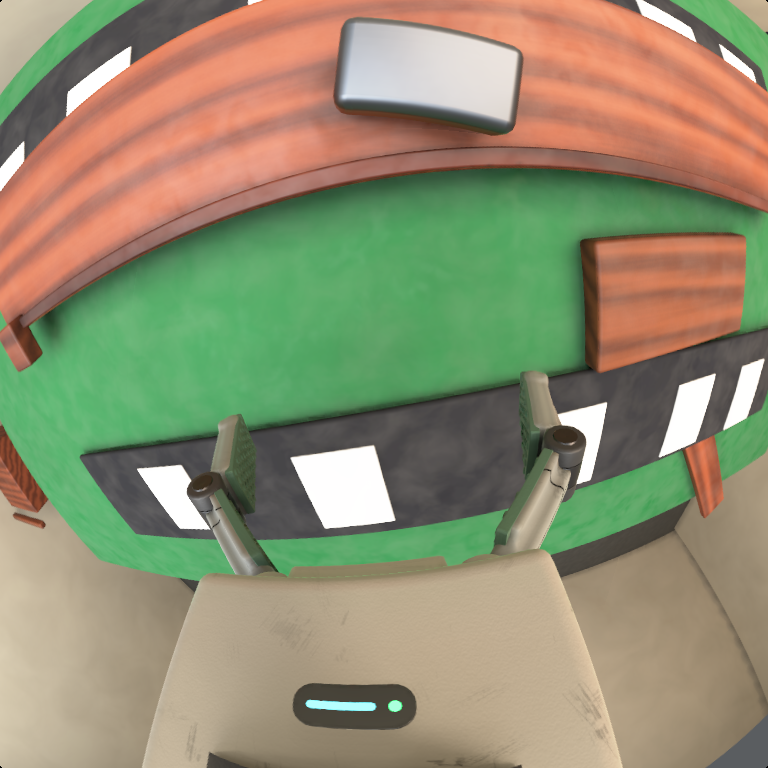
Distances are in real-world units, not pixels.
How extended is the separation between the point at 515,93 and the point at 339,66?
0.304ft

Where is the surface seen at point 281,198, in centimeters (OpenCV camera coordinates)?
(-6.6, -11.9, 17.9)

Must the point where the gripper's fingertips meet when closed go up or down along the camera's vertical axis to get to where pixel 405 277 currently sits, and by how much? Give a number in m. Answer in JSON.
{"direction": "up", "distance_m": 0.104}

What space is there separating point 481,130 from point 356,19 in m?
0.094

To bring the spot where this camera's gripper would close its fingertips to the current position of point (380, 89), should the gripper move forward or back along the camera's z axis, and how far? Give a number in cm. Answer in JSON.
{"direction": "back", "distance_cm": 4.2}

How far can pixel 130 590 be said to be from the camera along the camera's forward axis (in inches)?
52.98

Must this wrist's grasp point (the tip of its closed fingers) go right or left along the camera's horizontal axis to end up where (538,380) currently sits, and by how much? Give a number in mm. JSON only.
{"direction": "right", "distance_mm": 71}

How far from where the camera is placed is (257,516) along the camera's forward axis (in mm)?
376

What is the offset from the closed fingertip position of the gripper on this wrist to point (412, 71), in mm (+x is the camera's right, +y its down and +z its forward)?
(16, -171, -48)

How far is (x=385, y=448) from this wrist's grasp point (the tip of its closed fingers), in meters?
0.174

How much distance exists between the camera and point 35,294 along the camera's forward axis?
0.196 meters

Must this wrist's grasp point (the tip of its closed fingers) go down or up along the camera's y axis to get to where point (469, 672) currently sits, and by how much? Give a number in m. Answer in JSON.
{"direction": "down", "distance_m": 0.029}

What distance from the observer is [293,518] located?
0.376 m

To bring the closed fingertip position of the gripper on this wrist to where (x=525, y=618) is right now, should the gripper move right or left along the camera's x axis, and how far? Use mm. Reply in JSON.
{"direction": "right", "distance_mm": 25}

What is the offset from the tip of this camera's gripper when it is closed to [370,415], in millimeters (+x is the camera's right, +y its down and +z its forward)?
(-11, 15, 150)

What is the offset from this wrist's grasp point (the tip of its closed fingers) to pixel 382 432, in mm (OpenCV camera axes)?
(0, 32, 158)

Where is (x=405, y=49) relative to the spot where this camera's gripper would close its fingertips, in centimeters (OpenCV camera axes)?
(1.3, -18.1, -5.7)

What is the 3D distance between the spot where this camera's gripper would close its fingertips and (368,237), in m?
0.163

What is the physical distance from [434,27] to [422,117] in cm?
5.6

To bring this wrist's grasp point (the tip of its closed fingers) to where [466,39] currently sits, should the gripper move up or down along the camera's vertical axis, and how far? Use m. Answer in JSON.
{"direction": "up", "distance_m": 0.191}
